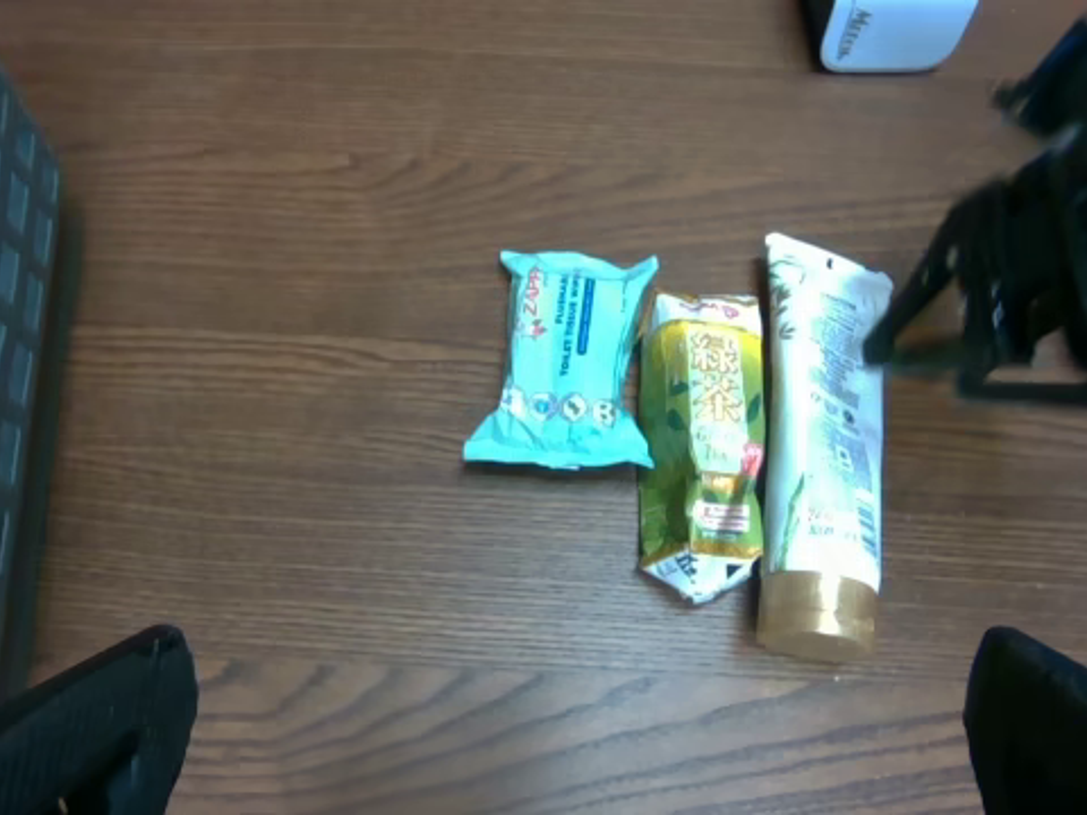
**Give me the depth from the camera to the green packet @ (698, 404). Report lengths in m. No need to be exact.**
It's roughly 0.32 m from the lens.

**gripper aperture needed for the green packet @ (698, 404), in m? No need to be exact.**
About 0.05 m, judging by the image.

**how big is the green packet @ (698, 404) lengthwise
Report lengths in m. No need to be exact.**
Roughly 0.14 m at its longest.

